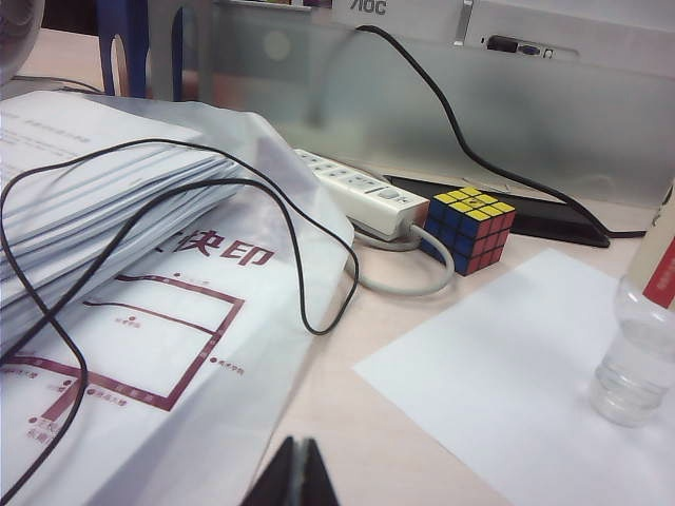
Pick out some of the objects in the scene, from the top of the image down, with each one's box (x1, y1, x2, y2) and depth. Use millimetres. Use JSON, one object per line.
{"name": "stack of papers", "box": [0, 92, 240, 348], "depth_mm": 289}
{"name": "white paper sheet", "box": [0, 92, 199, 183], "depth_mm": 402}
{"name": "white plastic bag", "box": [2, 97, 352, 505], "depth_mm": 279}
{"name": "white power strip", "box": [294, 149, 429, 241], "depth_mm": 449}
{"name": "black monitor stand", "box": [387, 176, 610, 248], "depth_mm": 553}
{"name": "rubik's cube", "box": [420, 188, 516, 275], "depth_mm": 419}
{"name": "clear plastic bottle", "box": [590, 189, 675, 427], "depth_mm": 292}
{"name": "white paper sheet", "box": [355, 250, 675, 506], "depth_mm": 332}

